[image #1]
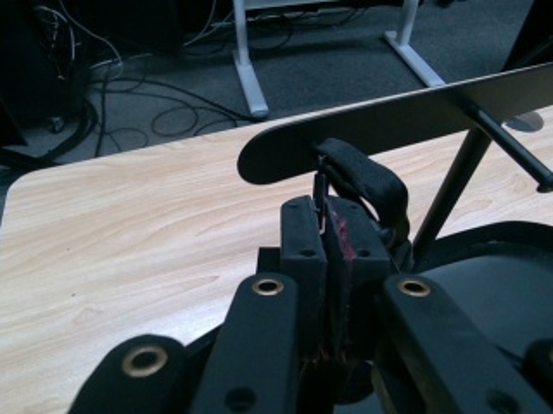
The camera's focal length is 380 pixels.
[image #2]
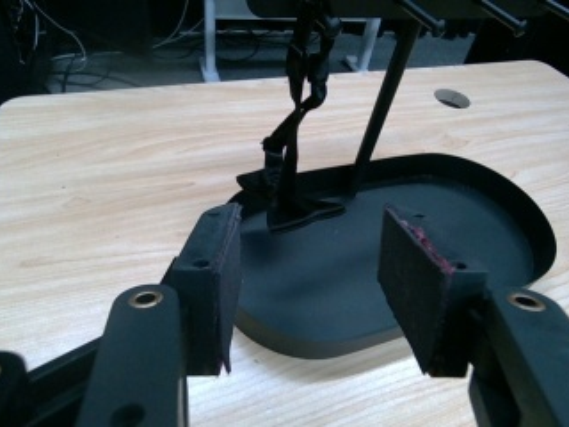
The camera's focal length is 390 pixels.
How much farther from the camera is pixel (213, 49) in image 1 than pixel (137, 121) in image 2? 129.3 cm
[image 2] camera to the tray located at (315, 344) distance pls 24.1 cm
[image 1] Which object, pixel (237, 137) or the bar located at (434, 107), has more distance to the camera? Pixel (237, 137)
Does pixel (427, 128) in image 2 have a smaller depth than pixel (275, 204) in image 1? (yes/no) No
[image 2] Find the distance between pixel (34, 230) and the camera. 30.0 cm
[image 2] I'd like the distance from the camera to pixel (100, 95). 43.3 cm
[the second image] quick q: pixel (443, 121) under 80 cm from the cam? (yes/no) Yes
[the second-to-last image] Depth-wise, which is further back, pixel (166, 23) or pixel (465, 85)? Pixel (166, 23)
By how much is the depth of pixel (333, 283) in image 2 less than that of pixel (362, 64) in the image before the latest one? 131.1 cm
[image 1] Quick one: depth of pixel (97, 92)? 151.2 cm
